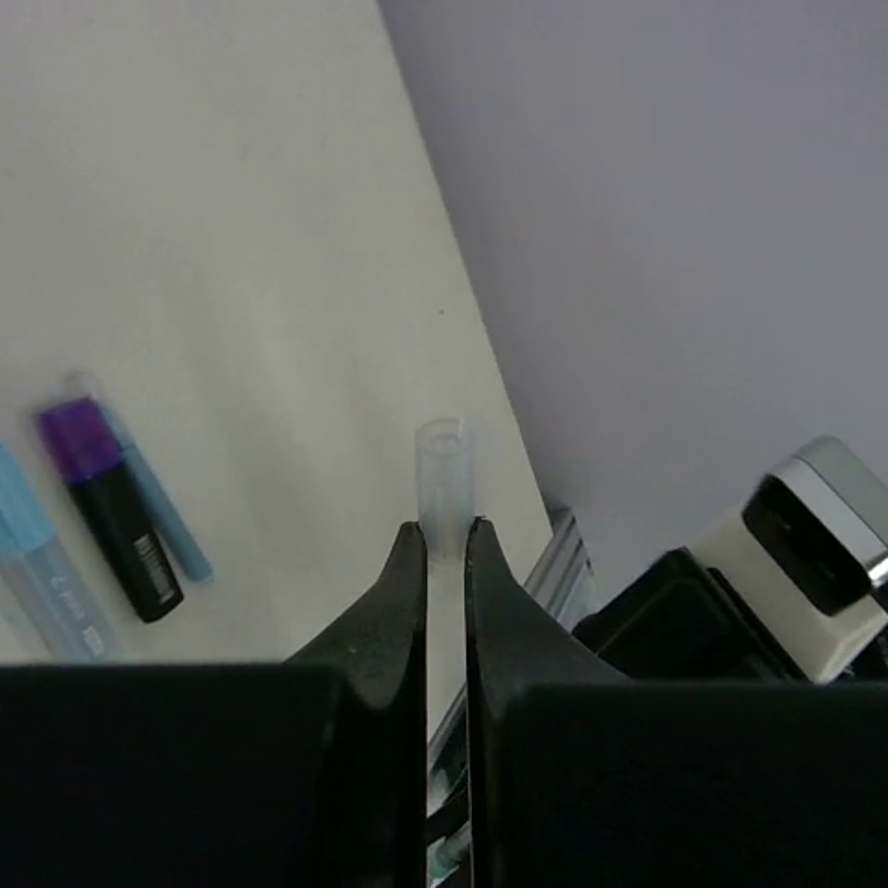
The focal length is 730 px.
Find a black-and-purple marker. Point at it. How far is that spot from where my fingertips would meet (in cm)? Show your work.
Where the fingertips would meet: at (446, 537), depth ≈ 14.9 cm
Black-and-purple marker: at (80, 443), depth ≈ 31.2 cm
Ahead = object depth - fingertip depth = 31.2 - 14.9 = 16.3 cm
Right of the fingertips ≈ -16.0 cm
Down from the fingertips ≈ -2.0 cm
Distance = √(ahead² + right² + down²) = √(16.3² + (-16.0)² + (-2.0)²) = 22.9 cm
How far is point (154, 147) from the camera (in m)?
0.400
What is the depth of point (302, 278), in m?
0.498
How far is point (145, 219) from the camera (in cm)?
38.4
